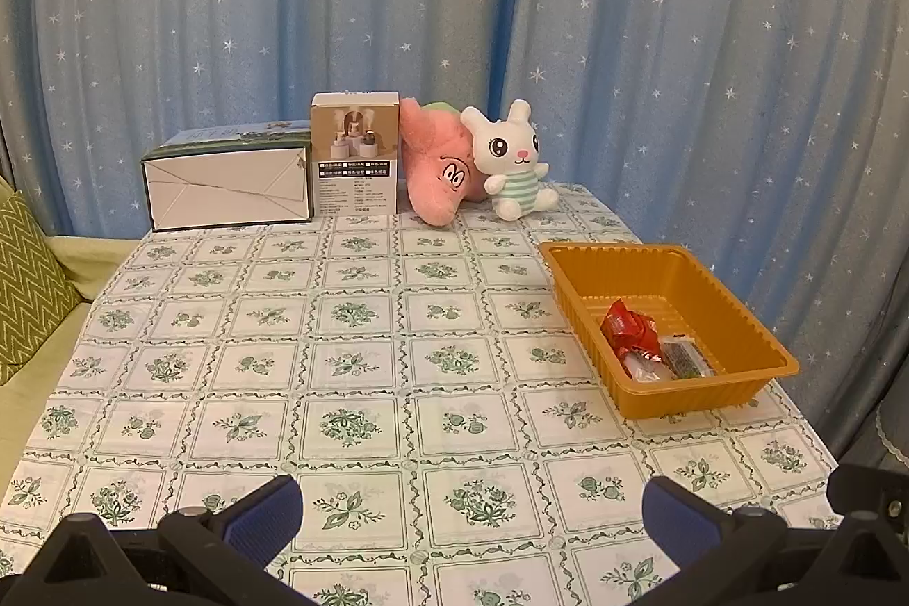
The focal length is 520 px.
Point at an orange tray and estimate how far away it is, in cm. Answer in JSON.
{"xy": [658, 280], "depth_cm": 65.0}
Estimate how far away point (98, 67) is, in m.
0.884
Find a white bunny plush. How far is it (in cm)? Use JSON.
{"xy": [504, 149], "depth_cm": 74.0}
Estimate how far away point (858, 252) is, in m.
0.987
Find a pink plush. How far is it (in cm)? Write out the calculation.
Pixel: (442, 174)
Opposite edges: (403, 165), (472, 153)
Size in the image = √((472 - 403)² + (165 - 153)²) = 70 px
True size ≈ 10.9 cm
Depth = focal length × true size / size in the image = 520 × 10.9 / 70 = 81.0 cm
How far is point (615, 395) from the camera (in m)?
0.470
